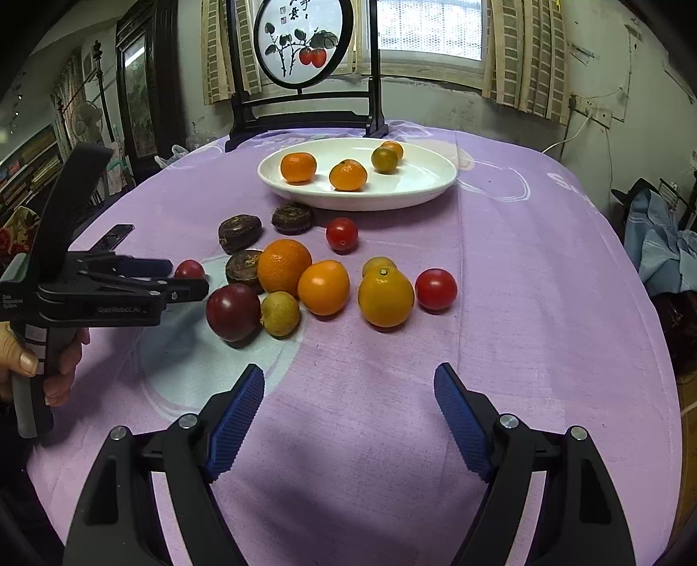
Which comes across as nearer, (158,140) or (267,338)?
(267,338)

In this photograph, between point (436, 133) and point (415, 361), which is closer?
point (415, 361)

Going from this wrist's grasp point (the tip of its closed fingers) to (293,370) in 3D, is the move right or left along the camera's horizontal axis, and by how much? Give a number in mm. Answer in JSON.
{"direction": "left", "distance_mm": 37}

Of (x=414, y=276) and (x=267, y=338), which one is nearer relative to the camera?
(x=267, y=338)

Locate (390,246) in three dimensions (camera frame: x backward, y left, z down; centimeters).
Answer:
(-24.4, -3.7, -4.7)

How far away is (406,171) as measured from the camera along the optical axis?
0.348 metres

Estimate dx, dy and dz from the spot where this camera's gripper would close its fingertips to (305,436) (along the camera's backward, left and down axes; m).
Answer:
(-0.004, 0.026, 0.041)

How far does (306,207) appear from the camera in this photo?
263 mm

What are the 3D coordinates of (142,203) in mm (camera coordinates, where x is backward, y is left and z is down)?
(-368, 387, -175)

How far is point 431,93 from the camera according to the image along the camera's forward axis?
0.820 m

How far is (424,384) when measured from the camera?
0.497ft

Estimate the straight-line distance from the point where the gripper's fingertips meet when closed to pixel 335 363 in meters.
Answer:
0.038

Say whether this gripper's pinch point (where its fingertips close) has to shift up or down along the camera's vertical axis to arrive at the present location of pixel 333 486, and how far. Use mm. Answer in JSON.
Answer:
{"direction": "down", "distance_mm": 61}

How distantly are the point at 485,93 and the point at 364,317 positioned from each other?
1.003 metres

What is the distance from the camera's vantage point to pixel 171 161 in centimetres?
104.0

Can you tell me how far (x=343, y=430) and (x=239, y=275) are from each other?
139mm

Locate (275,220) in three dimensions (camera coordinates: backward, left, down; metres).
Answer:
(-0.253, 0.074, -0.076)

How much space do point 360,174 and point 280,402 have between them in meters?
0.246

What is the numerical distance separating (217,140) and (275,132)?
169 mm

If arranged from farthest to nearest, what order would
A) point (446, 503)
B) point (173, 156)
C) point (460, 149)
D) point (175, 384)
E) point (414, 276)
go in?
point (173, 156), point (460, 149), point (414, 276), point (175, 384), point (446, 503)

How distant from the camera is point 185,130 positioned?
1226mm

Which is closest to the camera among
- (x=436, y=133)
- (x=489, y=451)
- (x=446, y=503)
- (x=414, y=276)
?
(x=489, y=451)

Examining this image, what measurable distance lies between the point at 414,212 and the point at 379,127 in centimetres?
32.4

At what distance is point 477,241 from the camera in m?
0.242

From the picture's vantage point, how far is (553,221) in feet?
0.869

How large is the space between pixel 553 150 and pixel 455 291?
111.0cm

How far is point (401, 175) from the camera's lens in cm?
33.9
